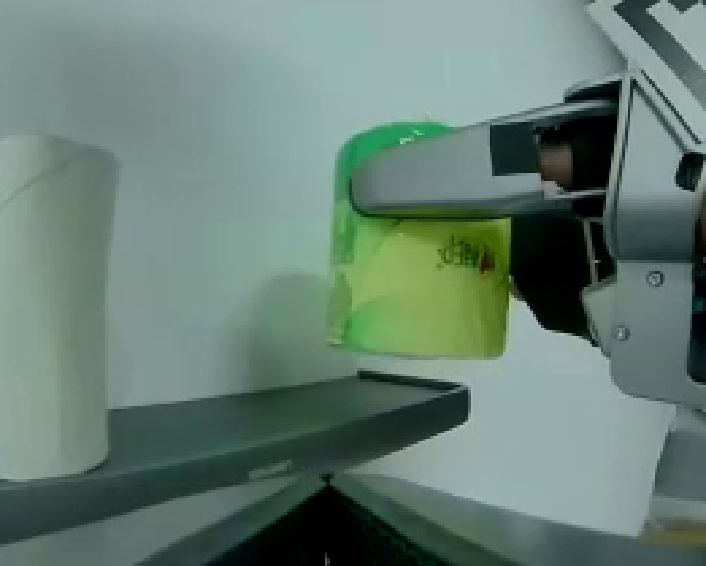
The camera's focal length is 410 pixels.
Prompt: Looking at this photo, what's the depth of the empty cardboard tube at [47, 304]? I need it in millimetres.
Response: 97

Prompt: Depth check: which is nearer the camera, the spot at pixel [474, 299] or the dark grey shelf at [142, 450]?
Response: dark grey shelf at [142, 450]

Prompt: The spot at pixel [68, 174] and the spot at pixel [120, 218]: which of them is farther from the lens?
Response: spot at pixel [120, 218]

